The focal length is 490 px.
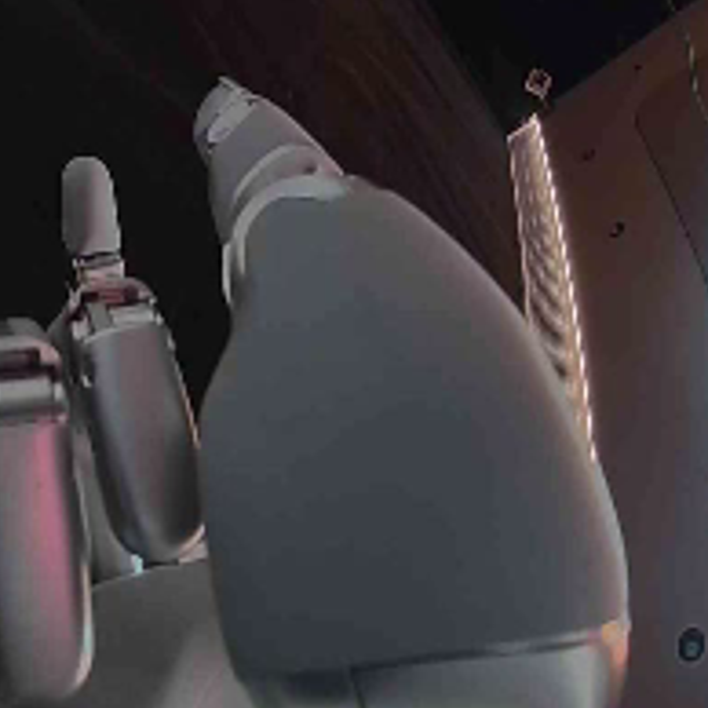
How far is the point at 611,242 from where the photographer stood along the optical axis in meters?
2.06

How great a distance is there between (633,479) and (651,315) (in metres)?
0.53

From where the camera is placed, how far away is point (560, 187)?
2407 millimetres

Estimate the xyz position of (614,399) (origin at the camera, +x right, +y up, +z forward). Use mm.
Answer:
(973, -152, 1752)

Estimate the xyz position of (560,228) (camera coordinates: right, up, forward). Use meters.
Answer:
(1.012, 0.454, 2.298)

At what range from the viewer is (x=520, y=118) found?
2.65 meters

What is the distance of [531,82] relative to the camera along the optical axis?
254.6 centimetres

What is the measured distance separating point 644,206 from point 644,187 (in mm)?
88

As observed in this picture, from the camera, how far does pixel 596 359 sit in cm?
187.6

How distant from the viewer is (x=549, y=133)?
2.62 meters

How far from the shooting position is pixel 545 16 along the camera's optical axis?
2388 millimetres

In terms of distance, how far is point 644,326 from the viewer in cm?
178.4

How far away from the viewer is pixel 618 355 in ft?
5.96

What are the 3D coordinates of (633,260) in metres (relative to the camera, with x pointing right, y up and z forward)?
(1.185, 0.273, 1.937)
